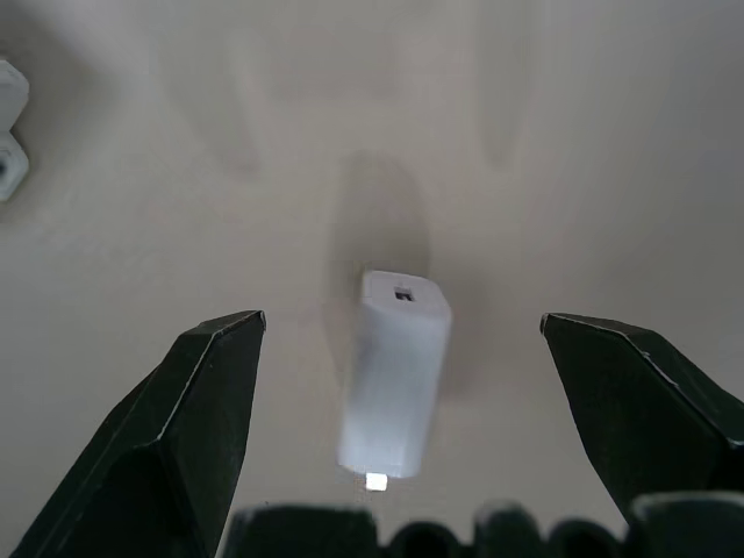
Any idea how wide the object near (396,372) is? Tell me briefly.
About 2.3 cm, judging by the image.
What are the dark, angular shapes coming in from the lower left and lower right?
My gripper's fingers
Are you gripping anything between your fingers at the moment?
No, the fingers are open.
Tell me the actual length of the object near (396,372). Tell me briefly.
Looks like 5.5 cm.
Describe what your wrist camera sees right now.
A white, block-shaped object with a small dark slot in one end and a bright tip at the other lies on a plain pale surface between my two dark gripper fingers. Part of another white object with angular edges shows at the left edge of the view. Soft shadows fall across the surface.
